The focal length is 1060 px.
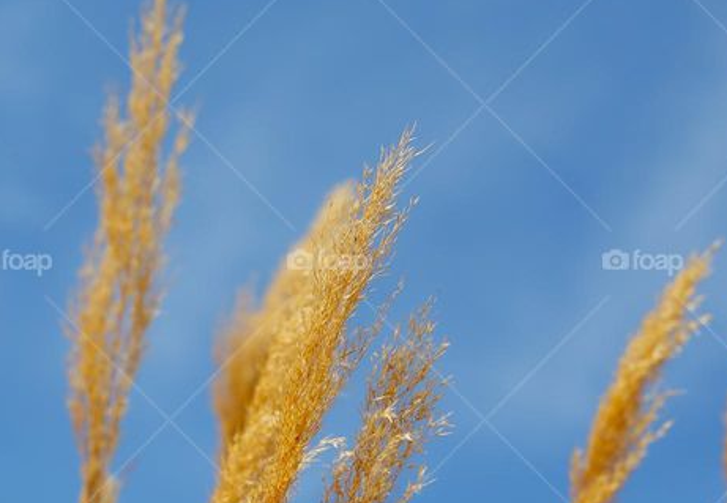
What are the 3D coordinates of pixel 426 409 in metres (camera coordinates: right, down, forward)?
(0.23, 0.59, 3.97)

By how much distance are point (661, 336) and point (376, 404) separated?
1.07m

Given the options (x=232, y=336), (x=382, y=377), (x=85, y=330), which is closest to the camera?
(x=85, y=330)

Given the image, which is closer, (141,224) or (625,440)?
(141,224)

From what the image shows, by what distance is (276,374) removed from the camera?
14.4ft

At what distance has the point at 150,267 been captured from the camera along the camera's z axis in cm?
342

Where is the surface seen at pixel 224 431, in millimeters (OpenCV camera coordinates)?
(-646, 836, 4854)

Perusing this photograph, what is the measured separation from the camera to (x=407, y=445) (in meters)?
3.87

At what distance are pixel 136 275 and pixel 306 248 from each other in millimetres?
2335

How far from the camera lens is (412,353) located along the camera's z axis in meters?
4.02

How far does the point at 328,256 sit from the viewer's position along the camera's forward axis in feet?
12.9

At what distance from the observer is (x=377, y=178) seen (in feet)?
13.0

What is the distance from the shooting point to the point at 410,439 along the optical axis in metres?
3.87

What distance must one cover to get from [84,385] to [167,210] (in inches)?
25.0

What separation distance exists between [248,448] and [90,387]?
85cm

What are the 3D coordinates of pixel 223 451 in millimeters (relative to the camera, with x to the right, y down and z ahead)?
(-639, 911, 4744)

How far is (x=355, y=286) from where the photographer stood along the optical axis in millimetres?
3780

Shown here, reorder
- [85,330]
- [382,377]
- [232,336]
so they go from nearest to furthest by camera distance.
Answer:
[85,330] < [382,377] < [232,336]

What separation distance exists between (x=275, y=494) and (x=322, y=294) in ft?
2.42

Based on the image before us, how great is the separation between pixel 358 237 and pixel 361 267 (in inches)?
4.5

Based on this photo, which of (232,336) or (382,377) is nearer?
(382,377)

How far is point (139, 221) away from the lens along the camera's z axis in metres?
3.44

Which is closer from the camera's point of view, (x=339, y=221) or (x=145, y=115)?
(x=145, y=115)
